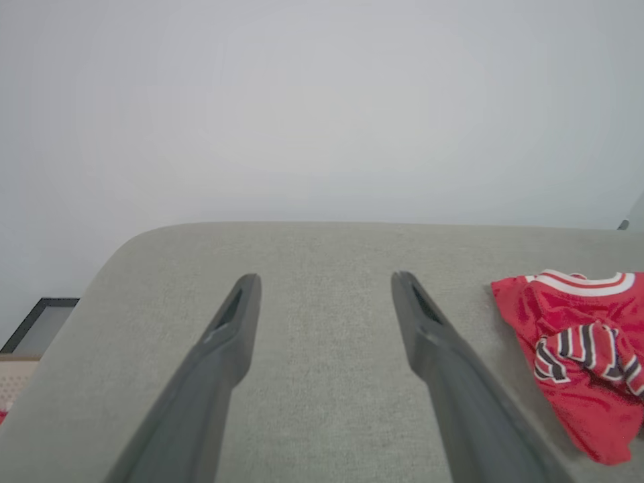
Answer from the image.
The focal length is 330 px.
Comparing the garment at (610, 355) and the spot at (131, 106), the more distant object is the spot at (131, 106).
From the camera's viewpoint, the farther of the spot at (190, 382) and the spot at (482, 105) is the spot at (482, 105).
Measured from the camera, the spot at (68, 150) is 574 mm away.
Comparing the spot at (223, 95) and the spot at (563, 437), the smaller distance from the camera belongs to the spot at (563, 437).
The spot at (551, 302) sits 303 mm from the camera.
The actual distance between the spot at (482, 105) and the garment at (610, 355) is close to 443 mm.
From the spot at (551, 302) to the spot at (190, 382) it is 339 mm.
